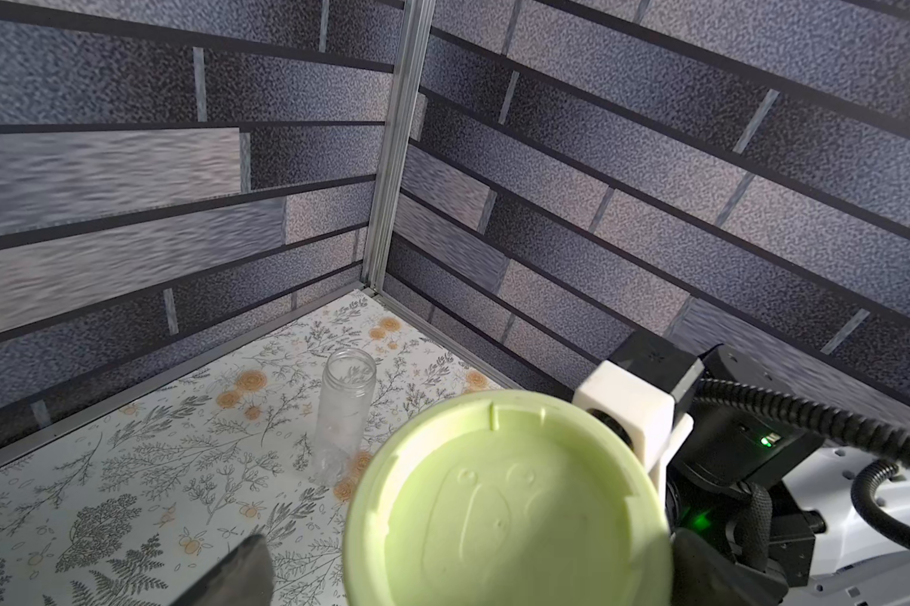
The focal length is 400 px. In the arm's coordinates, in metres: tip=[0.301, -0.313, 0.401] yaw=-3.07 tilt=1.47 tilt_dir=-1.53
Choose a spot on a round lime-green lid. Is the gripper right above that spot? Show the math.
Round lime-green lid: at (508, 563)
Going straight down, the gripper lands at: (464, 549)
Error right in the image ≈ 0.010 m
Error up in the image ≈ -0.004 m
Image right, in the arm's axes = (cos(yaw), sin(yaw)) = (cos(-3.07), sin(-3.07)) = (-0.997, -0.072)
Image up, in the arm's axes = (-sin(yaw), cos(yaw)) = (0.072, -0.997)
Move = error right · image right + error up · image up = 0.010 · (-0.997, -0.072) + (-0.004) · (0.072, -0.997) = (-0.010, 0.003) m
New position = tip + move = (0.301, -0.313) + (-0.010, 0.003) = (0.291, -0.310) m
Distance to move = √((-0.010)² + 0.003²) = 0.010 m
Lined up (within 0.02 m)? 0.010 < 0.02, so yes
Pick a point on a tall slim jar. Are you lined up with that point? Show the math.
Tall slim jar: at (348, 372)
Going straight down, the gripper lands at: (464, 549)
Error right in the image ≈ -0.073 m
Error up in the image ≈ 0.275 m
Image right, in the arm's axes = (cos(yaw), sin(yaw)) = (cos(-3.07), sin(-3.07)) = (-0.997, -0.072)
Image up, in the arm's axes = (-sin(yaw), cos(yaw)) = (0.072, -0.997)
Move = error right · image right + error up · image up = -0.073 · (-0.997, -0.072) + 0.275 · (0.072, -0.997) = (0.093, -0.269) m
New position = tip + move = (0.301, -0.313) + (0.093, -0.269) = (0.394, -0.582) m
Distance to move = √(0.093² + (-0.269)²) = 0.285 m
Lined up (within 0.02 m)? 0.285 ≥ 0.02, so no
